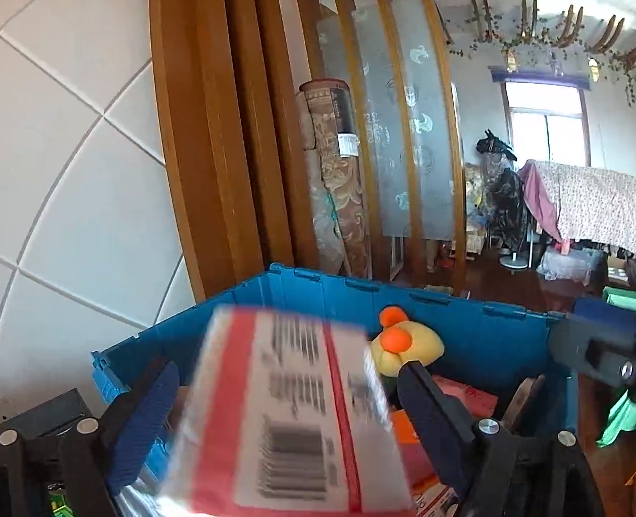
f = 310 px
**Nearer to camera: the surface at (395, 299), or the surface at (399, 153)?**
The surface at (395, 299), it seems.

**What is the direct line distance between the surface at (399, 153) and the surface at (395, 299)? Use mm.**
The distance is about 1018 millimetres.

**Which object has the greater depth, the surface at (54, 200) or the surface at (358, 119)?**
I'd go with the surface at (358, 119).

